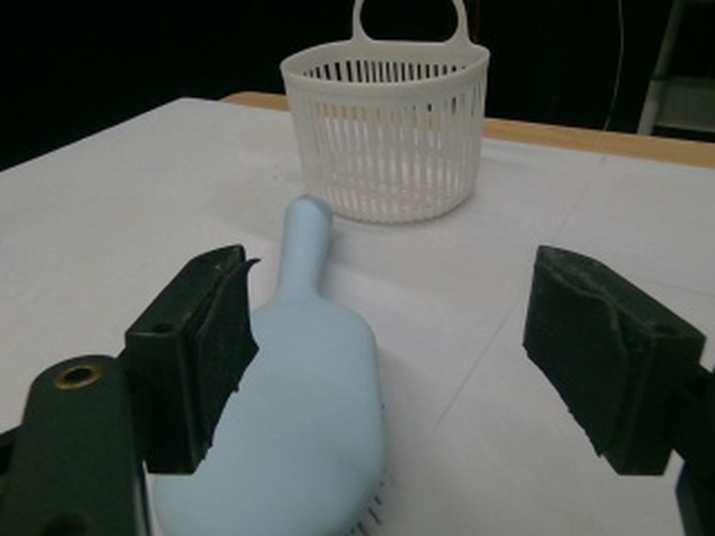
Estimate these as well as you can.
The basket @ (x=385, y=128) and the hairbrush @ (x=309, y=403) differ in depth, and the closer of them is the hairbrush.
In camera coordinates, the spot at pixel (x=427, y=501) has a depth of 0.17 m.
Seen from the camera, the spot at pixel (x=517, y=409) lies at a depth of 0.20 m.
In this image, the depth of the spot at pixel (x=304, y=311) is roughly 0.20 m.
